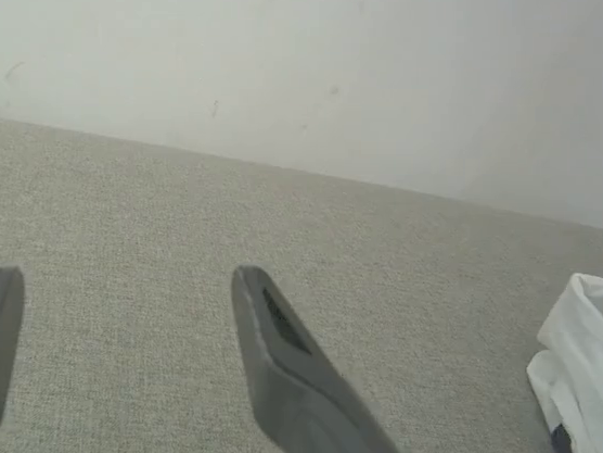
The camera depth at the spot at (x=91, y=342) is 23.0 cm.
The estimated depth of the spot at (x=502, y=291) from the camera is 40.7 cm.
Out of the spot at (x=496, y=263) and the spot at (x=8, y=324), closest to the camera is the spot at (x=8, y=324).
The 3D distance between the spot at (x=588, y=138) and the spot at (x=175, y=22) comes to 52.5 cm.
Looking at the spot at (x=175, y=22) and the spot at (x=588, y=138), the camera sits closer to the spot at (x=175, y=22).
The spot at (x=126, y=236) has a depth from the camera of 30.6 cm.
